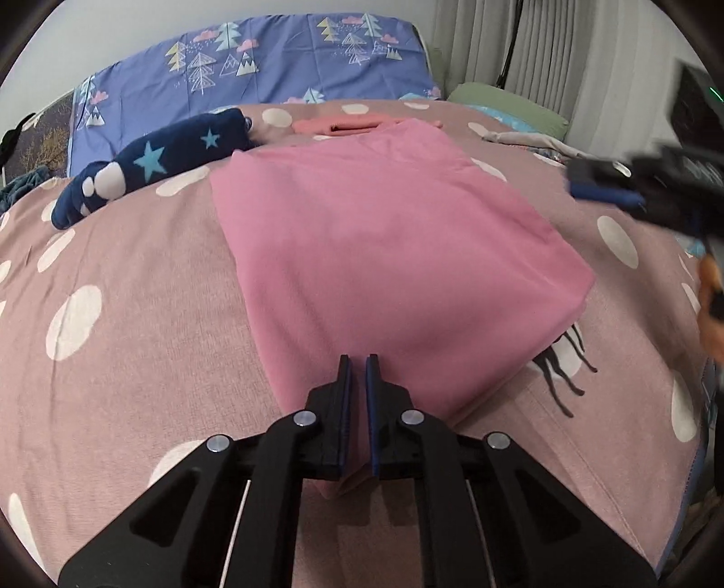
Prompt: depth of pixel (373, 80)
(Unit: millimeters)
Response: 847

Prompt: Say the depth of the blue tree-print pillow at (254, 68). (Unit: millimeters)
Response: 686

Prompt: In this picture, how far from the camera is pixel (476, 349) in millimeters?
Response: 122

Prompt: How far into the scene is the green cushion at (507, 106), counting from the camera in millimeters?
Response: 784

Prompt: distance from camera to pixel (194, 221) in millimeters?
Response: 194

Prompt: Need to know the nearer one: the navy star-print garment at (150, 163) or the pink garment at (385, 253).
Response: pink garment

